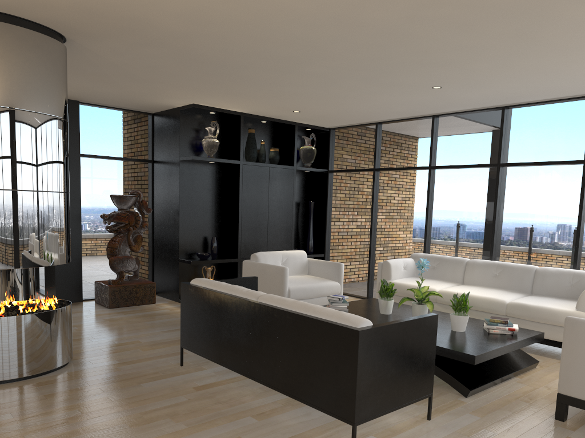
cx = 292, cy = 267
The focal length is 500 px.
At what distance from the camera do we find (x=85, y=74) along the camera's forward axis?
17.4ft

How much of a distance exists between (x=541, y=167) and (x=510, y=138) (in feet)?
1.81

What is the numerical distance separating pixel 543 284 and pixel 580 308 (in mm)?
788

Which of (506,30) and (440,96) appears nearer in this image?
(506,30)

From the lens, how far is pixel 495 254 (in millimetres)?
6408

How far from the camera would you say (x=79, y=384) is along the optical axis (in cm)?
392

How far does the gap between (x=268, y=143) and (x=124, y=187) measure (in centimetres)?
231

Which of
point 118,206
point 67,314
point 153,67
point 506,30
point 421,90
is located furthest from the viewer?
point 118,206

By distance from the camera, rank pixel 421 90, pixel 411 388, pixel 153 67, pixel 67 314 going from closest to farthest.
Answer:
1. pixel 411 388
2. pixel 67 314
3. pixel 153 67
4. pixel 421 90

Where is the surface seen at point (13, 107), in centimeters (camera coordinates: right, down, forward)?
(-204, -117, 370)

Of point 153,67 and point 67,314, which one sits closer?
point 67,314

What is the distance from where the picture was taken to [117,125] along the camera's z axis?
7.24m

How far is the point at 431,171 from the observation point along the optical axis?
22.9ft

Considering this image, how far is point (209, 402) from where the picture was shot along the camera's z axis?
3656 millimetres

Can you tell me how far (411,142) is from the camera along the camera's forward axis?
7260 millimetres

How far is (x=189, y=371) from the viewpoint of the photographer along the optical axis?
432 centimetres

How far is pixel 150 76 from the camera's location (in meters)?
5.30

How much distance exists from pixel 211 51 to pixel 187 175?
2.92 meters

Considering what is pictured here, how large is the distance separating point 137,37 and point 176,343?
2.86 meters

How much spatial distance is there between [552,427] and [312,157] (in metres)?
5.79

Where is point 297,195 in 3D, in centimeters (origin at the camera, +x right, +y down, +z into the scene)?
(8, -122, 852)

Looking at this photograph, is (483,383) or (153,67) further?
(153,67)

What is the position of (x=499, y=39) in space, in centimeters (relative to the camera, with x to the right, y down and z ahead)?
(156, -172, 380)
